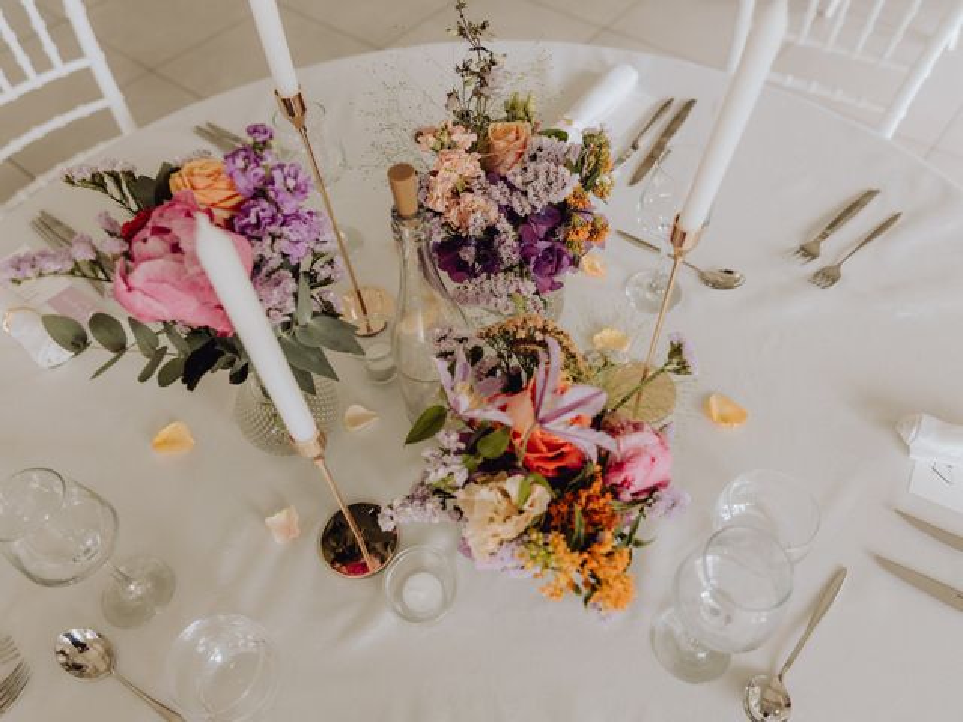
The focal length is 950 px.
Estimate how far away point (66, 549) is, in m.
0.813
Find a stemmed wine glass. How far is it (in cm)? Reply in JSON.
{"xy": [661, 221], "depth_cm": 105.9}
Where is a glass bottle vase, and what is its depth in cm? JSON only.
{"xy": [419, 316], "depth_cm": 88.8}
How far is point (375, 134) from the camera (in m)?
1.203
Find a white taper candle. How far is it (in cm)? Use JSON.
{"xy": [252, 325], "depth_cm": 61.4}
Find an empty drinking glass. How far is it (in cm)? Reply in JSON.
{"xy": [723, 603], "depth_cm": 74.4}
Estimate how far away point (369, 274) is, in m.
1.072
